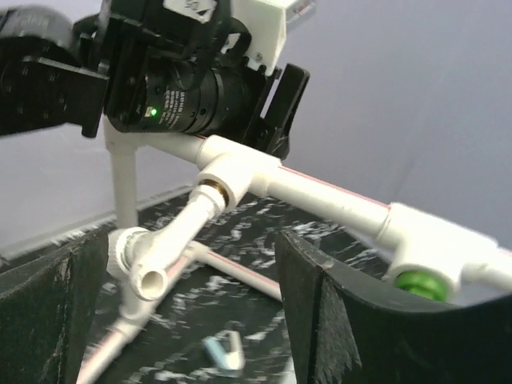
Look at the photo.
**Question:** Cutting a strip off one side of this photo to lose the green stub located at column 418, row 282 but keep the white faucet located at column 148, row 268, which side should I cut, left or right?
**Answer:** Right.

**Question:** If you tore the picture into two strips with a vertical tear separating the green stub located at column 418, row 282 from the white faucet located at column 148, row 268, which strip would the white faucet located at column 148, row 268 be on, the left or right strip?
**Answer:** Left.

